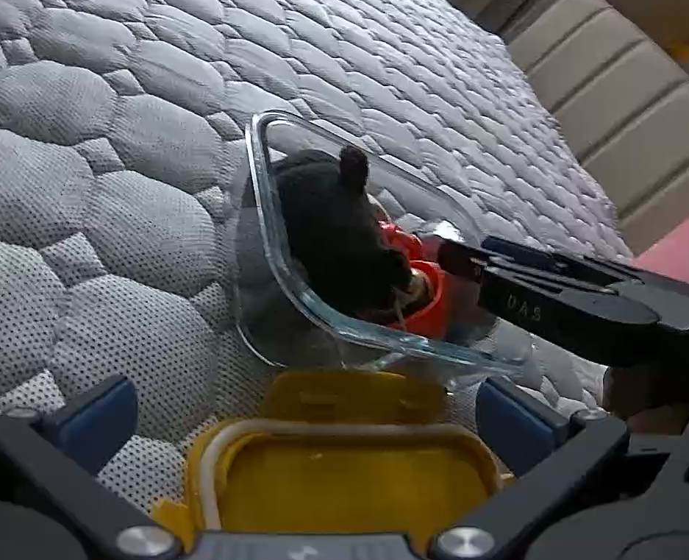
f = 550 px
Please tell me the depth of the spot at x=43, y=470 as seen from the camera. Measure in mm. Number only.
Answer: 71
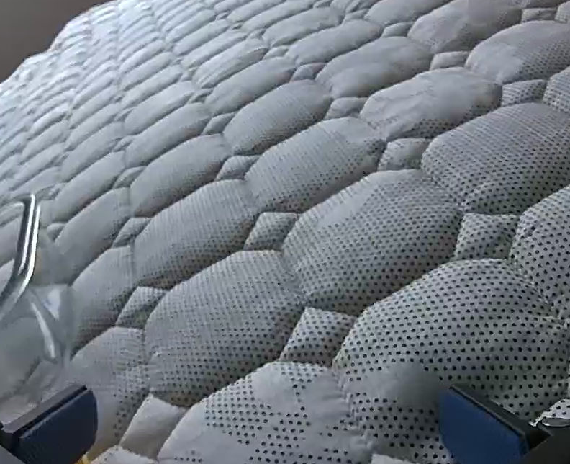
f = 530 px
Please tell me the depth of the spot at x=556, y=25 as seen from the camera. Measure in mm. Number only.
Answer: 275
